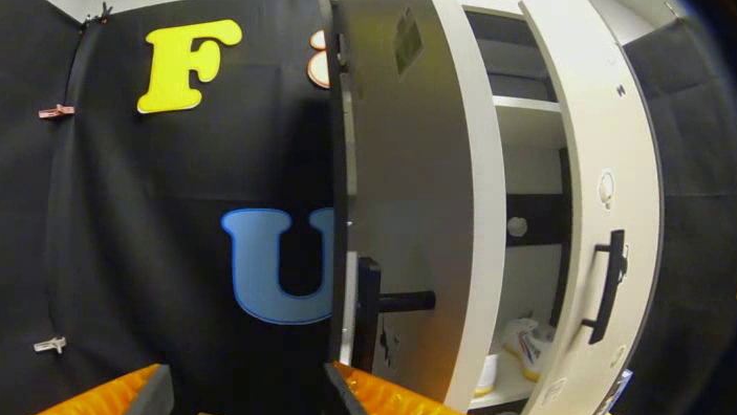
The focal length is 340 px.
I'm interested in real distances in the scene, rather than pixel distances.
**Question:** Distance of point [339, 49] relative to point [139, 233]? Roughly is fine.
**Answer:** 68 centimetres

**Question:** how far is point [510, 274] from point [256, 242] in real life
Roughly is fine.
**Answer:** 60 centimetres

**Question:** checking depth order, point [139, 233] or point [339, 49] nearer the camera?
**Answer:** point [339, 49]

